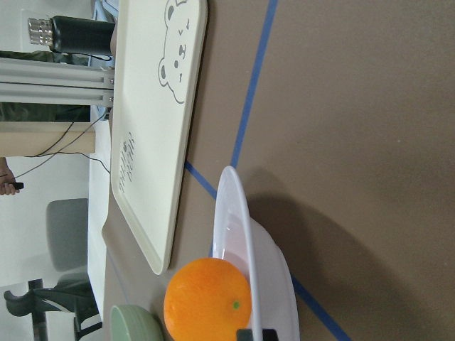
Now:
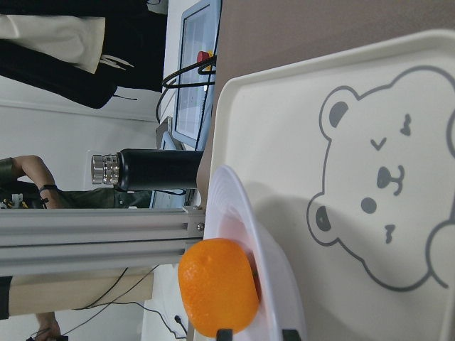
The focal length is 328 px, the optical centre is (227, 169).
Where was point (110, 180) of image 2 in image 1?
[46, 42]
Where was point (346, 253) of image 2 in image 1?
[169, 89]
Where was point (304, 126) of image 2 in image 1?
[159, 17]
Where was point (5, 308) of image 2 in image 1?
out of view
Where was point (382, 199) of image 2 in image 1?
[179, 61]
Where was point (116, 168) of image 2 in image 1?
[50, 31]
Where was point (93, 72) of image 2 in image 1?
out of view
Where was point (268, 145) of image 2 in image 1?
[145, 26]
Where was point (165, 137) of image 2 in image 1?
[96, 6]
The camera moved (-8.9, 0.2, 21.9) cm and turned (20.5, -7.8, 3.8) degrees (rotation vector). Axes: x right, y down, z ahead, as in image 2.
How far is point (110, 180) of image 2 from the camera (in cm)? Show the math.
In image 1: (46, 42)
Lens distortion: small
Corrected for the turn = (46, 42) rotated by (-20.5, 7.8, -3.8) degrees = (106, 178)
Disparity in x = 106 − 110 = -4 px, too small to triangulate
Depth ≈ 53.8 cm
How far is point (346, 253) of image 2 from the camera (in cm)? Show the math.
In image 1: (169, 89)
Lens distortion: small
Corrected for the turn = (169, 89) rotated by (-20.5, 7.8, -3.8) degrees = (214, 211)
Disparity in x = 214 − 346 = -132 px
Pixels from centre = 214 − 227 = -13 px
Depth = (focal length × move right − pixels from centre × move ahead) / disparity = (328 × (-8.9) − (-13) × 21.9) / (-132) = (-2919.2 − (-284.7)) / (-132) = -2634.5 / (-132) = 20.0 cm
